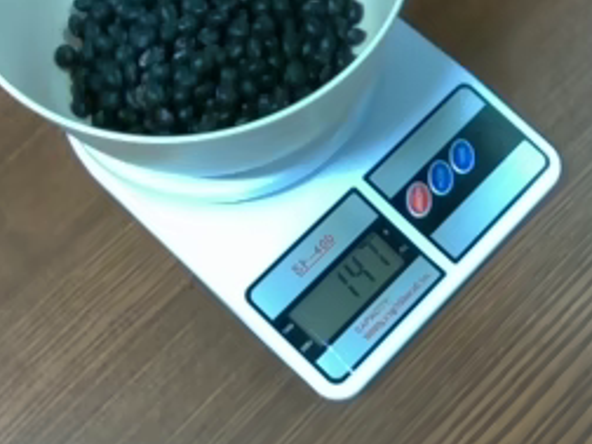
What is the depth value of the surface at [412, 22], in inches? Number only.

15.3

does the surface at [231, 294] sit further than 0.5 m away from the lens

no

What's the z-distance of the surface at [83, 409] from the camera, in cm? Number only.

33.2

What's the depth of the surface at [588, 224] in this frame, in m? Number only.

0.340

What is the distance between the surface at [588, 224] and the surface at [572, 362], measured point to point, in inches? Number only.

2.6

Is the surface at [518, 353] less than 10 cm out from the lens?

no

